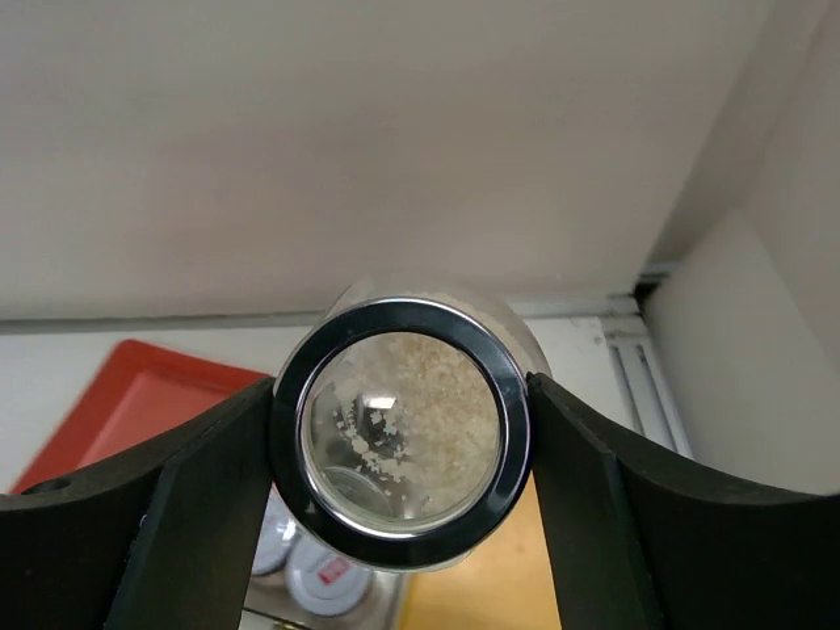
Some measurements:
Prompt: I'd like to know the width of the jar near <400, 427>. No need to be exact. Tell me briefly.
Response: About 7 centimeters.

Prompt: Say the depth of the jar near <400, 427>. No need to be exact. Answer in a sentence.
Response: The camera is 14 centimeters from the jar near <400, 427>.

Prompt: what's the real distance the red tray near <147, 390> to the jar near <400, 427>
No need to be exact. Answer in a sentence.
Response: That's roughly 51 centimeters.

